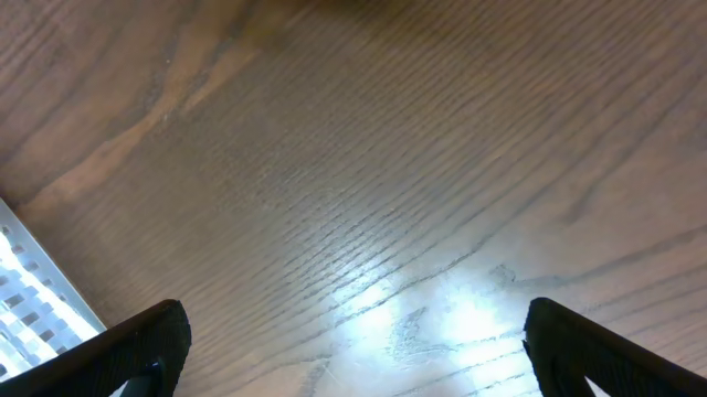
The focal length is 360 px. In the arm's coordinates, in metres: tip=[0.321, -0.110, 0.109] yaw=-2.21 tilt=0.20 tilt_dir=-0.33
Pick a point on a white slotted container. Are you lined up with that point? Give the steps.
White slotted container: at (32, 298)
Spot straight below the gripper: (364, 208)
Error right in the image ≈ -0.207 m
Error up in the image ≈ -0.060 m
Image right, in the arm's axes = (cos(yaw), sin(yaw)) = (cos(-2.21), sin(-2.21)) = (-0.597, -0.803)
Image up, in the arm's axes = (-sin(yaw), cos(yaw)) = (0.803, -0.597)
Move = error right · image right + error up · image up = -0.207 · (-0.597, -0.803) + (-0.060) · (0.803, -0.597) = (0.075, 0.202) m
Target = tip + move = (0.321, -0.110) + (0.075, 0.202) = (0.396, 0.092) m
Length of the move = √(0.075² + 0.202²) = 0.215 m
Lined up (within 0.02 m)? 0.215 ≥ 0.02, so no
